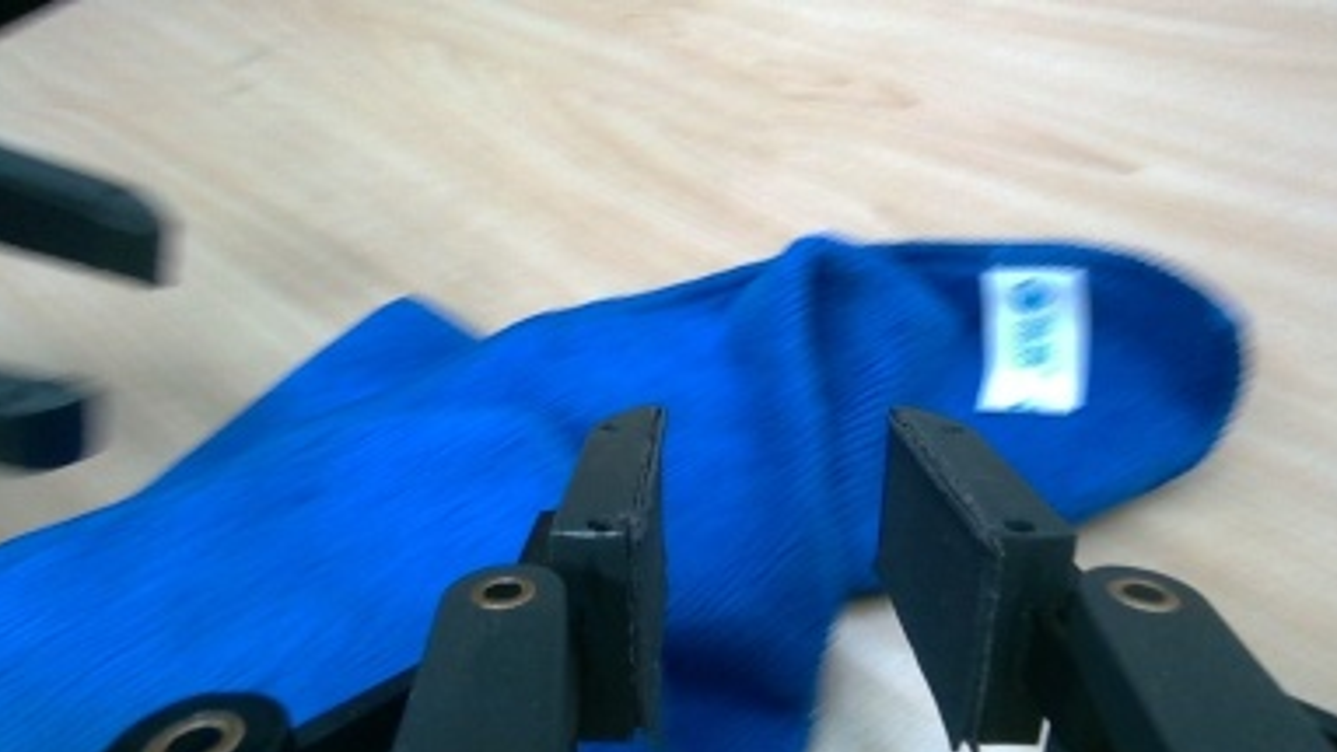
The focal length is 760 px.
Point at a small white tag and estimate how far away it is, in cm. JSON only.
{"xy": [1037, 320], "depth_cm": 17.6}
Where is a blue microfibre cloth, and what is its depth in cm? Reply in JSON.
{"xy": [176, 627], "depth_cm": 15.1}
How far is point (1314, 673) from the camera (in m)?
0.140
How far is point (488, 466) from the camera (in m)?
0.160
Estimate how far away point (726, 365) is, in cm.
17.2
